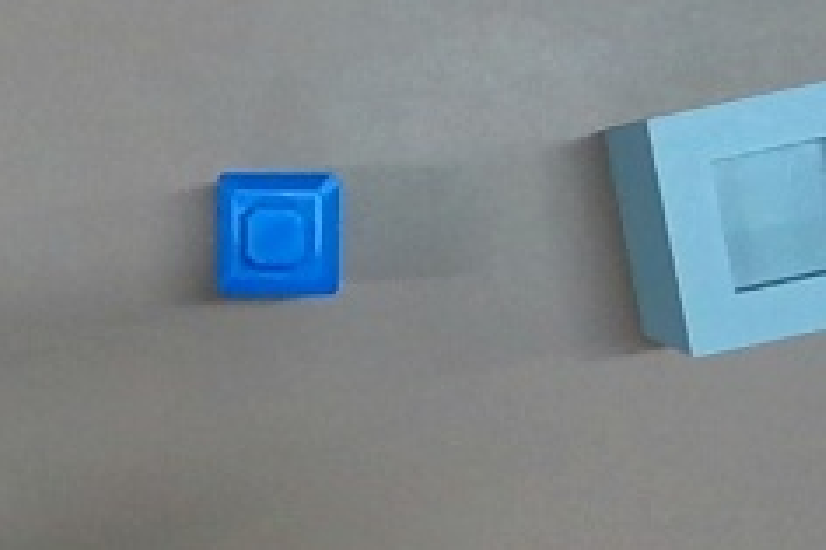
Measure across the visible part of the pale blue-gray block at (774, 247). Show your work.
Real size ≈ 8.8 cm
Endpoints: (744, 102), (793, 335)
Size in pixels = √((793 - 744)² + (335 - 102)²) = 238 px
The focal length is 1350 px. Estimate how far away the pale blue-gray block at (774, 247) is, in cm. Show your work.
Distance from the camera = focal length × real size / size in pixels = 1350 × 8.8 / 238 = 49.9 cm
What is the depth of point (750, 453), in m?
0.586
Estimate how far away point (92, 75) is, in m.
0.567
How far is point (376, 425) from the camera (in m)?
0.583
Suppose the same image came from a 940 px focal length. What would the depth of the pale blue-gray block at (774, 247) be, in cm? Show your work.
Distance from the camera = focal length × real size / size in pixels = 940 × 8.8 / 238 = 34.8 cm
